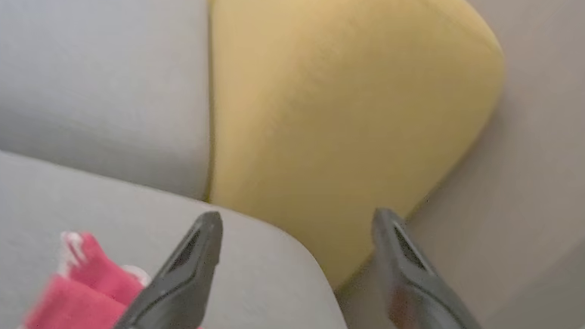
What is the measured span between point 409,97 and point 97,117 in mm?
408

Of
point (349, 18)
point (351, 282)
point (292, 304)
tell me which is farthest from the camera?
point (351, 282)

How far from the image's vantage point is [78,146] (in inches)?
18.29

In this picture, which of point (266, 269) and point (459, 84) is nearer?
point (266, 269)

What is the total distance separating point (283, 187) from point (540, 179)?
1.071ft

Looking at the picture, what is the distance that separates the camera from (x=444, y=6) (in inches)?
17.84

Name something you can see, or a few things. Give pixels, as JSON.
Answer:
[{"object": "garment", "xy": [49, 321]}]

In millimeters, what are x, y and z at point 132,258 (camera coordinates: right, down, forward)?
(-142, 84, 324)

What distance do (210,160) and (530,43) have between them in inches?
20.31

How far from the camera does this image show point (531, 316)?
0.463m

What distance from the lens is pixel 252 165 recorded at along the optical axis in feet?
1.713

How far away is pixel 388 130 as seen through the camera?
0.473 metres

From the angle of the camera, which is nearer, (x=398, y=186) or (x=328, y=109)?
(x=328, y=109)

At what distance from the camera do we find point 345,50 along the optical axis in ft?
1.436

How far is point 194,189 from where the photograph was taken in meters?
0.545

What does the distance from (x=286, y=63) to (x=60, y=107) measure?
0.979 feet

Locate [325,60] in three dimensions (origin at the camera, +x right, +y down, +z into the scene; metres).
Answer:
(0.038, -0.121, 0.447)

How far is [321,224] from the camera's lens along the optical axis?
0.540 meters
